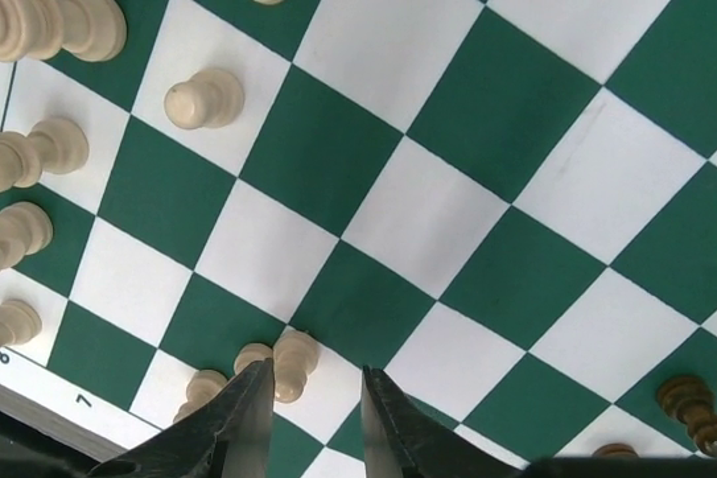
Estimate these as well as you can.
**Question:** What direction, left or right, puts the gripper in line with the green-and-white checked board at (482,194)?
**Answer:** right

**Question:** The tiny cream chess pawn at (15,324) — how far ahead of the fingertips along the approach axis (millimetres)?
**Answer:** 35 millimetres

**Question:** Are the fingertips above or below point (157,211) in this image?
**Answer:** below

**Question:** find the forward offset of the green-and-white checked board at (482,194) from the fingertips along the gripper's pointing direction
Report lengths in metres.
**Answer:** 0.042 metres

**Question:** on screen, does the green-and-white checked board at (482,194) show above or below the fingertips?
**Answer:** above

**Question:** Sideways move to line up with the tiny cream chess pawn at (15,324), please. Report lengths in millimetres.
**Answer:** 110 millimetres left

